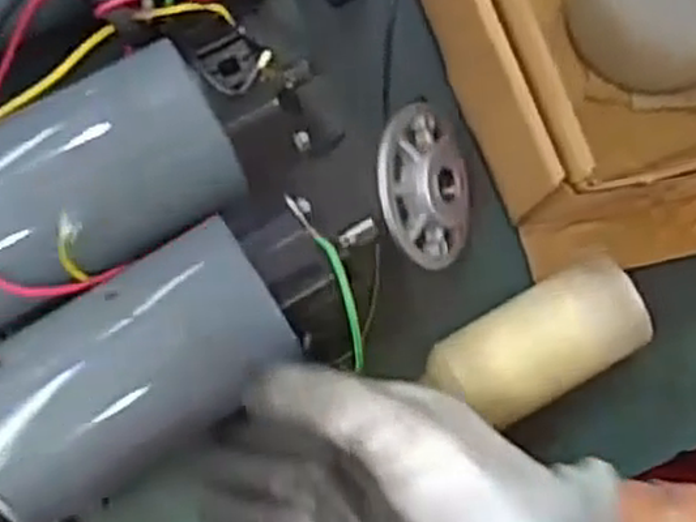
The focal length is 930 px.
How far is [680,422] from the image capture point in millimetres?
431

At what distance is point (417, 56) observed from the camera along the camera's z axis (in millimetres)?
458

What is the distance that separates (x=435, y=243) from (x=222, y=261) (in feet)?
0.315

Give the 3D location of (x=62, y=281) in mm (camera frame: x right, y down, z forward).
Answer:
(-114, 9, 382)

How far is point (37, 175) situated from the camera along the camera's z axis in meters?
0.379

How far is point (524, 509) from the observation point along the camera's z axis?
28.8cm

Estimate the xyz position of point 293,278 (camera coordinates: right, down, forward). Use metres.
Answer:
(-0.021, 0.008, 0.378)

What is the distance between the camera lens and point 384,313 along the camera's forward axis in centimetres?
45.0

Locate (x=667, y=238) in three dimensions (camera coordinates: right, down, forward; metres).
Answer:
(0.156, -0.010, 0.445)

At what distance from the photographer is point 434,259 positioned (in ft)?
1.377

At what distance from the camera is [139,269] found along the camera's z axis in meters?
0.388

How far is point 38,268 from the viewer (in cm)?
37.7

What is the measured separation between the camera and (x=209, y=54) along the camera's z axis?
1.258ft
